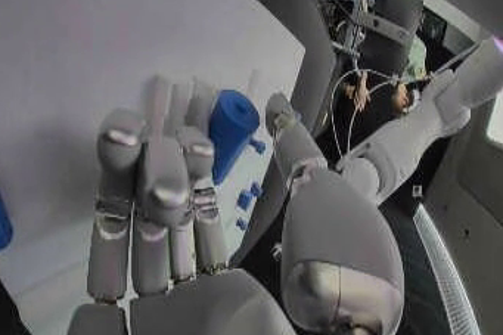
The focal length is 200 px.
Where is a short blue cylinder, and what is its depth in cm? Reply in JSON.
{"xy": [233, 120], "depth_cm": 13.8}
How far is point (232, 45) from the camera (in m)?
0.16
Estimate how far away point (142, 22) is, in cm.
9.3
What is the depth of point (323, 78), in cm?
54.0
